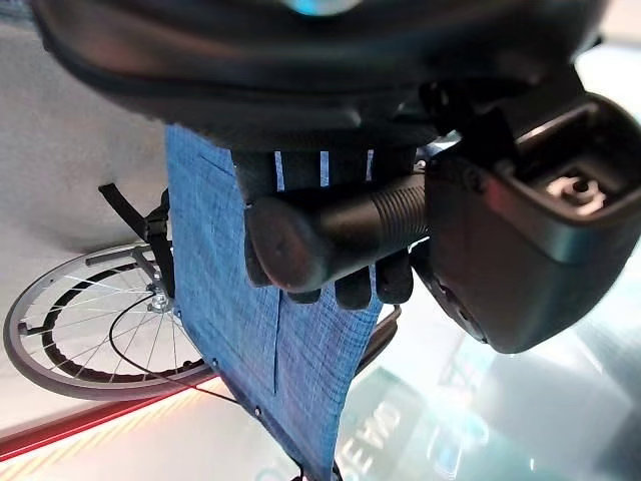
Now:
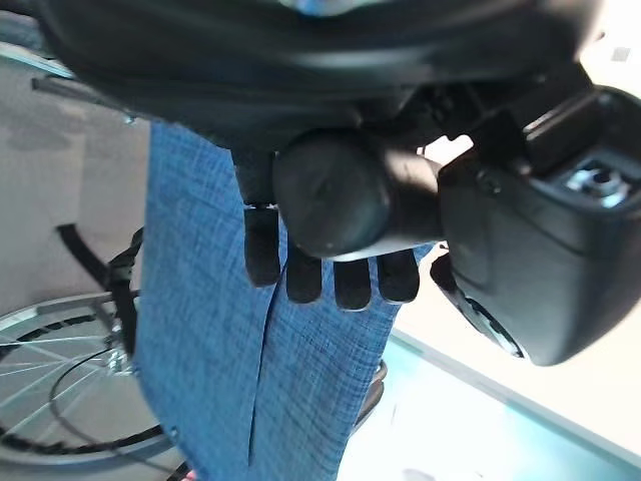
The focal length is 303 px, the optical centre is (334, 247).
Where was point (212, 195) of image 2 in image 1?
[226, 162]
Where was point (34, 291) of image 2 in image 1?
[84, 244]
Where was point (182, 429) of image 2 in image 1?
[221, 361]
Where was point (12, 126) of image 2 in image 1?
[42, 90]
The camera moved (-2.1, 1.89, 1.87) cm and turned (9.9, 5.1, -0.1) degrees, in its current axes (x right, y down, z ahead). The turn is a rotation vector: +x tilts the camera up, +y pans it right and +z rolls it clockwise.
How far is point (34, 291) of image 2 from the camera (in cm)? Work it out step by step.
In image 1: (84, 244)
Lens distortion: small
With the camera's turn undone = (84, 244) rotated by (-9.9, -5.1, 0.1) degrees = (31, 298)
Shift in y = 298 - 291 = 7 px, too small to triangulate
Estimated depth ≈ 65.9 cm
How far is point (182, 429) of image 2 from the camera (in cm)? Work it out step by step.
In image 1: (221, 361)
Lens distortion: small
With the camera's turn undone = (221, 361) rotated by (-9.9, -5.1, 0.1) degrees = (177, 432)
Shift in x = 177 - 182 = -5 px, too small to triangulate
Estimated depth ≈ 40.8 cm
